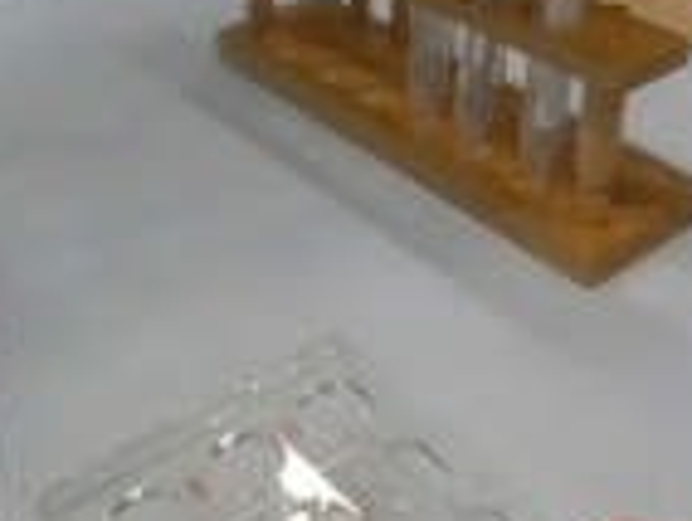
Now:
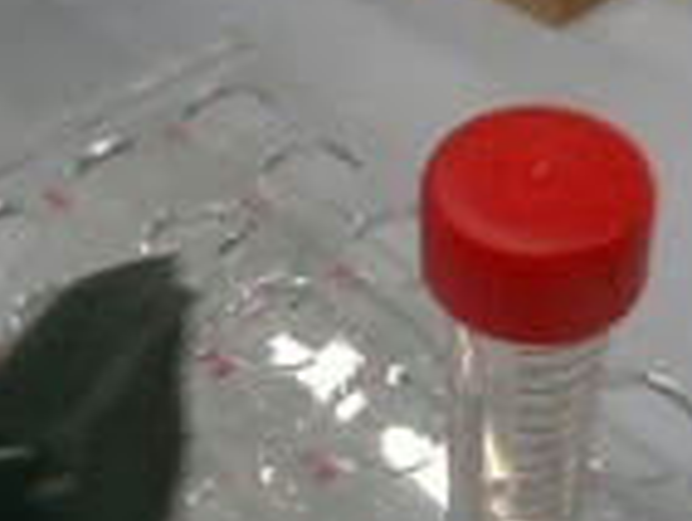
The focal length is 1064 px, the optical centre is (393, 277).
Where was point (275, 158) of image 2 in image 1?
[376, 457]
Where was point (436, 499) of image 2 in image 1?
out of view
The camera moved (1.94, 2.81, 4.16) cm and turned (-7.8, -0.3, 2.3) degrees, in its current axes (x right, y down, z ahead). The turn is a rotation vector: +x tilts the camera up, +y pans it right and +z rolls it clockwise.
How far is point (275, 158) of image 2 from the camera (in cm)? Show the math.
In image 1: (376, 457)
Lens distortion: small
With the camera's turn undone = (376, 457) rotated by (7.8, 0.3, -2.3) degrees = (386, 311)
Parallax in y = 311 - 158 = 153 px
Pixels from centre = 311 - 277 = 34 px
Depth = (focal length * move down - pixels from centre * move ahead) / parallax = (1064 * 2.81 - 34 * 4.16) / 153 = (2989.84 - 141.44) / 153 = 2848.4 / 153 = 18.6 cm
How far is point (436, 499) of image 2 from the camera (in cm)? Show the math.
In image 1: out of view, so can't triangulate
Depth ~ 13.7 cm
